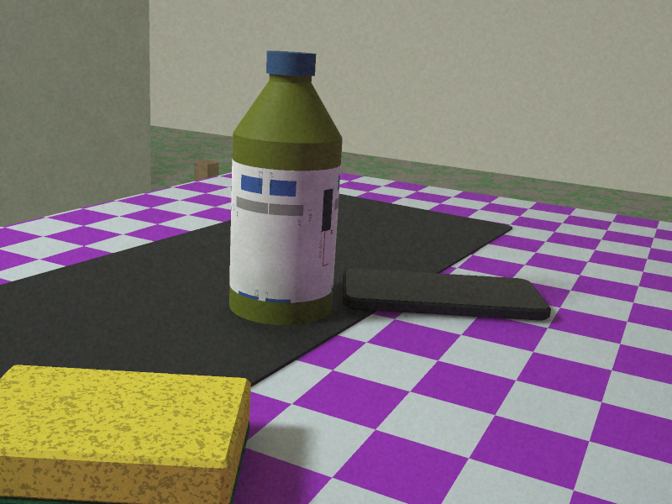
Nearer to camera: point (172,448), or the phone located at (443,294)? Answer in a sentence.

Pretty sure it's point (172,448).

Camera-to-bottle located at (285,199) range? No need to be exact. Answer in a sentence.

I'd say 435 millimeters.

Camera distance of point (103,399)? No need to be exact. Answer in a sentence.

Point (103,399) sits about 301 millimeters away.

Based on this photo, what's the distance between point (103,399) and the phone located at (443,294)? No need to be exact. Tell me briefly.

roughly 270 millimeters

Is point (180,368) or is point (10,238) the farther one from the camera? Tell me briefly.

Farther: point (10,238)

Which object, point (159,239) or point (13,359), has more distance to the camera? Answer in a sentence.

It's point (159,239).

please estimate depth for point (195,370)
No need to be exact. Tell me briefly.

About 390 millimeters.

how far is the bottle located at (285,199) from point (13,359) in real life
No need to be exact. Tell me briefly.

Looks like 173 millimeters.

